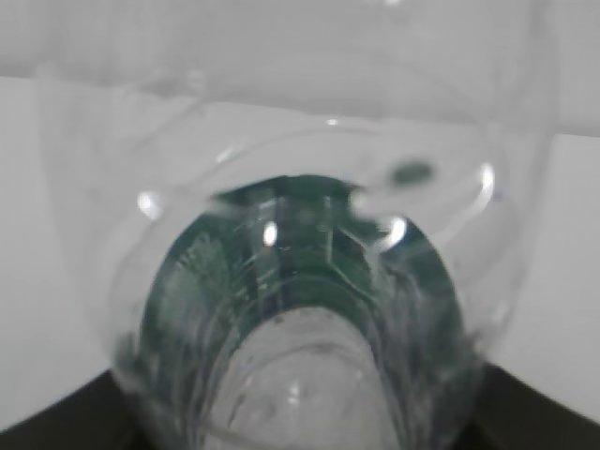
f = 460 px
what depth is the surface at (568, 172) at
Estimated at 31.2 centimeters.
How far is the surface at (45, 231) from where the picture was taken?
About 23.7 centimeters from the camera.
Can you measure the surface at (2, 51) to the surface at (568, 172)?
That's roughly 44.7 centimeters.
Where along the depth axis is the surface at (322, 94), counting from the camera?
The surface at (322, 94) sits about 35.9 centimeters away.
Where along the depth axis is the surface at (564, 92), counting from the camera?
Depth: 36.8 centimeters.
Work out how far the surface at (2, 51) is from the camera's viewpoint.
Looks like 38.5 centimeters.
